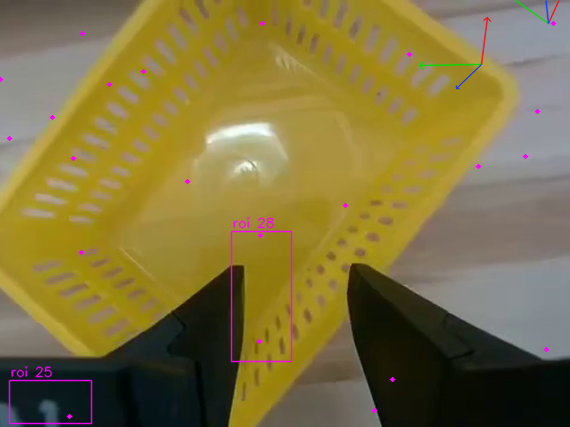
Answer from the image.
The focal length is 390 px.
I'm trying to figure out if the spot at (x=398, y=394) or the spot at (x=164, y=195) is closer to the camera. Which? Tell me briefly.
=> It's the spot at (x=398, y=394).
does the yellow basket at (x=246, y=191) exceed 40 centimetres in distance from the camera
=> no
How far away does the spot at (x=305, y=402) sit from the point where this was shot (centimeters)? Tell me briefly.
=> Roughly 18.3 centimetres from the viewpoint.
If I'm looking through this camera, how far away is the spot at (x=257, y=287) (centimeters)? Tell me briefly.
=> Close to 18.0 centimetres.
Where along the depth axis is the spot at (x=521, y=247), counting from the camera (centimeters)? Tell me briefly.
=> Depth: 17.8 centimetres.
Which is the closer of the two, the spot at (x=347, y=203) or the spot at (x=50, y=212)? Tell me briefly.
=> The spot at (x=50, y=212), by the look of it.
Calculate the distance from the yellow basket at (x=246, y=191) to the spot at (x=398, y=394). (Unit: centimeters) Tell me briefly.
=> Around 12.1 centimetres, point to point.
